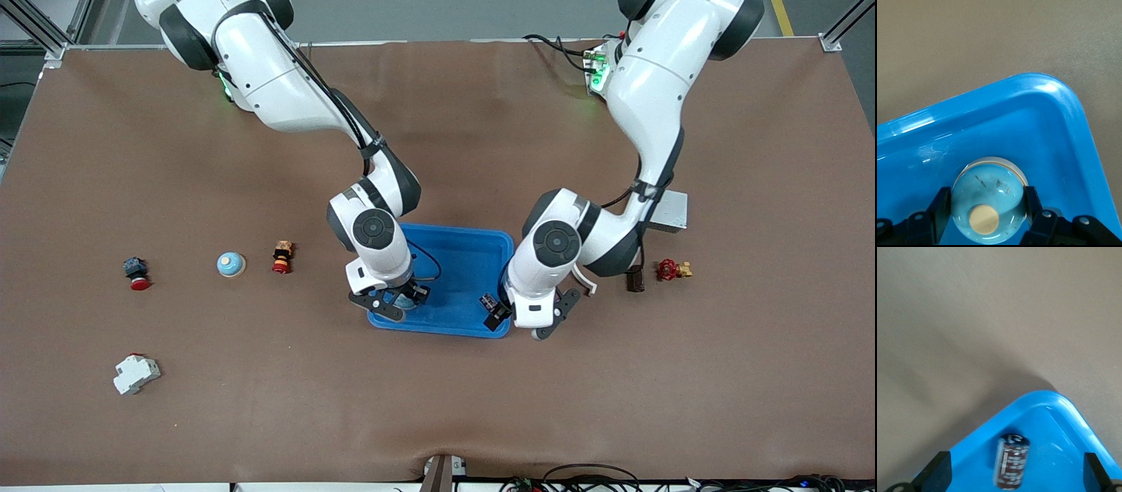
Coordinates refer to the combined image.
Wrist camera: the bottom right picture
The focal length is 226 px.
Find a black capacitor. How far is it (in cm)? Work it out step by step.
Position in the image: (1011, 460)
Endpoints: (1006, 489), (1015, 434)
Size in the image = sqrt((1015 - 1006)^2 + (489 - 434)^2) = 56 px
True size ≈ 5.1 cm
Depth = focal length * true size / size in the image = 226 * 5.1 / 56 = 20.6 cm
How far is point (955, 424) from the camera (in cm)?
22.3
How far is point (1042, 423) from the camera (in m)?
0.231
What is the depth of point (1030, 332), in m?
0.216
